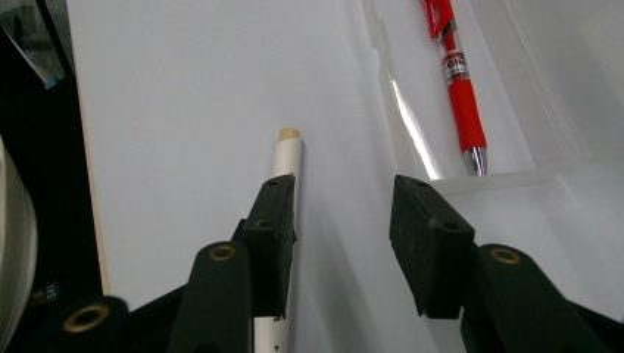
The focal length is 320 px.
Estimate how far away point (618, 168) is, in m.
0.156
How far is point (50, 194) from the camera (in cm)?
25.9
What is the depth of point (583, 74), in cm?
17.7
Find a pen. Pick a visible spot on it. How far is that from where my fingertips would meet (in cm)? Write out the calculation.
Where the fingertips would meet: at (336, 195), depth: about 11.2 cm
Pen: at (440, 18), depth: about 18.1 cm
Ahead = object depth - fingertip depth = 18.1 - 11.2 = 6.9 cm
Right of the fingertips: about 6.5 cm
Down from the fingertips: about -9.7 cm
Distance = sqrt(ahead^2 + right^2 + down^2) = sqrt(6.9^2 + 6.5^2 + (-9.7)^2) = 13.6 cm
